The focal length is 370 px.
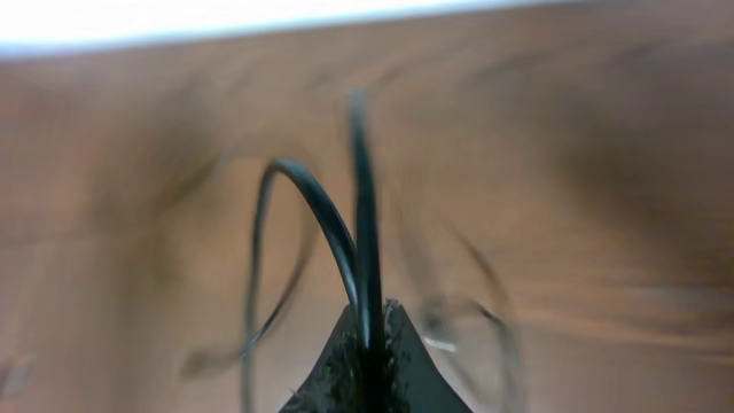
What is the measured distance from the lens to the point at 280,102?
473 mm

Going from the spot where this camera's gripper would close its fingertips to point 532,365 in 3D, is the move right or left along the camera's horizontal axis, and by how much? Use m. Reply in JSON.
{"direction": "right", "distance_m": 0.144}

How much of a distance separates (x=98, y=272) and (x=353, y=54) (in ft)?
1.422

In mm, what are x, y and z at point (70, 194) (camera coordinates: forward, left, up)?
(539, 429, 15)

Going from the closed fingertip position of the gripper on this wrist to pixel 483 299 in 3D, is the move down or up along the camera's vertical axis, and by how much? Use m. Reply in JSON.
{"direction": "down", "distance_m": 0.052}

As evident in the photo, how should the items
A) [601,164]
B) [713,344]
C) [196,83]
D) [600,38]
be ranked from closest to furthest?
[713,344]
[601,164]
[600,38]
[196,83]

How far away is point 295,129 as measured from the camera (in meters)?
0.454

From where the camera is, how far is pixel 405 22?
45.2 centimetres

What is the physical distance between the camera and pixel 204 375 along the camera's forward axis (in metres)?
0.397

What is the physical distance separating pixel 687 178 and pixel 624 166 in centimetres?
4.8

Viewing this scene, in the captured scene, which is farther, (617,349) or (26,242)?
(26,242)

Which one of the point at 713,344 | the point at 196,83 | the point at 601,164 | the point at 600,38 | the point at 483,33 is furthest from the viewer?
the point at 196,83

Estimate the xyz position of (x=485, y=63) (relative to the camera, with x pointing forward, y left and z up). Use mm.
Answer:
(405, -133, 154)

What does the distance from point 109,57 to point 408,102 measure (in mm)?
518

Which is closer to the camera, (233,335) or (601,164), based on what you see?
(601,164)

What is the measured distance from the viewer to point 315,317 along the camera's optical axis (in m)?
0.380

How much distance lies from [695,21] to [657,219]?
7.98 inches

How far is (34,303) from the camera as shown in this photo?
1.635 ft

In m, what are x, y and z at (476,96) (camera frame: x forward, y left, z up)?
(0.398, -0.121, 0.116)

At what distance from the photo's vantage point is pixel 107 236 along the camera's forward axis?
494mm

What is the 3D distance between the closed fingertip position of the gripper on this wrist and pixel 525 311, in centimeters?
27.8

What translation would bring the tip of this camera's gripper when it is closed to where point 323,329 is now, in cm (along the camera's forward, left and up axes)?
(27.9, 4.0, -9.1)

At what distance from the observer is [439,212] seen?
0.374 metres

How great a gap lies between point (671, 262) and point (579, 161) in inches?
4.38

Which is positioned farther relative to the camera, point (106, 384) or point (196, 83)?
point (196, 83)

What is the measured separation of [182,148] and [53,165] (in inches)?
9.67

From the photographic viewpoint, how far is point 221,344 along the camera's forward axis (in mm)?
401
